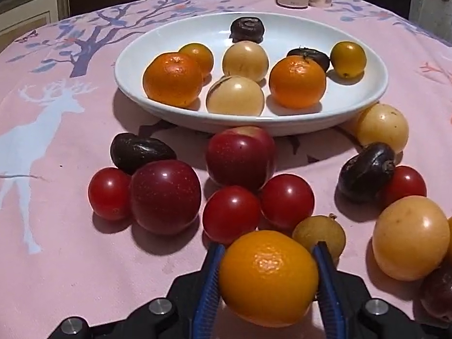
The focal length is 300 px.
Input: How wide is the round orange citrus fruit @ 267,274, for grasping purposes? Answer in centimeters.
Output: 3.5 cm
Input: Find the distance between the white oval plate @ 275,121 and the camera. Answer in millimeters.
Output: 175 mm
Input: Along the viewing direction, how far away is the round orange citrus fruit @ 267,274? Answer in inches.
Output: 3.7 in
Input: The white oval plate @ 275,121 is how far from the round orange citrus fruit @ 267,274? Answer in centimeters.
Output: 10.5 cm
